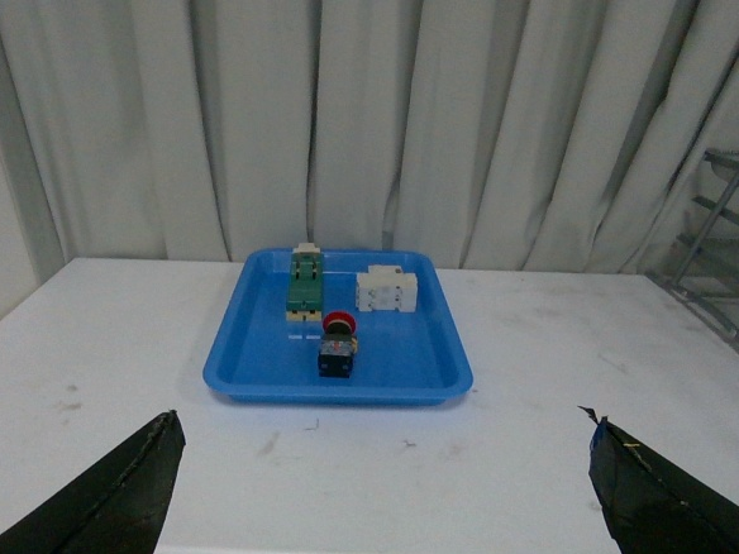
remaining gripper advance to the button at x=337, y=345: 357 mm
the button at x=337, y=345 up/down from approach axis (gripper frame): down by 223 mm
